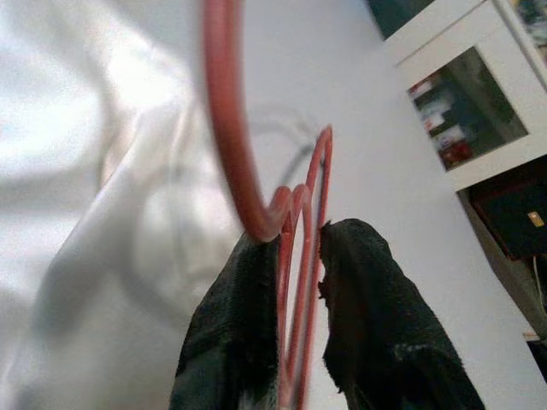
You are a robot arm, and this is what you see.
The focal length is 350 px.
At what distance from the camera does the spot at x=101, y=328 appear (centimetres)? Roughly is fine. 12 cm
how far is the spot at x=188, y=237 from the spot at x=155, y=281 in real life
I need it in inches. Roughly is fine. 1 in
